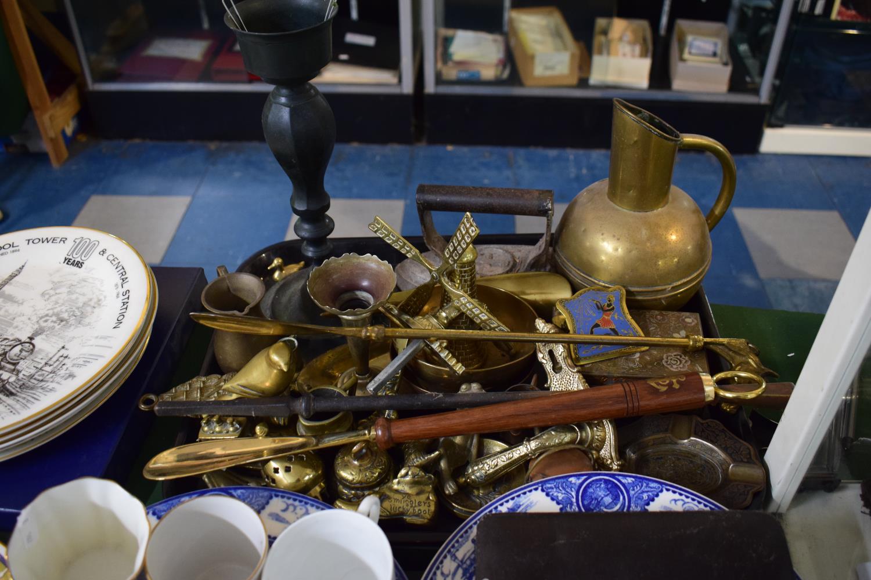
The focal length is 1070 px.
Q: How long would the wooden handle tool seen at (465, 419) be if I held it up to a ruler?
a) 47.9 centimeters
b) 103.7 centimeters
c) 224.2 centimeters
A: a)
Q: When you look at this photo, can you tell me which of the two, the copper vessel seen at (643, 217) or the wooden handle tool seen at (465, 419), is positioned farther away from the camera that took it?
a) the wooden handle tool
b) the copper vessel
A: b)
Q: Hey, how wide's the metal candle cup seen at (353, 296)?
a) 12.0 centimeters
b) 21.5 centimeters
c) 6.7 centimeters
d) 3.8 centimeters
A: c)
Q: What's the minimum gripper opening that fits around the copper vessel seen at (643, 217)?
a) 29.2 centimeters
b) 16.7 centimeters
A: b)
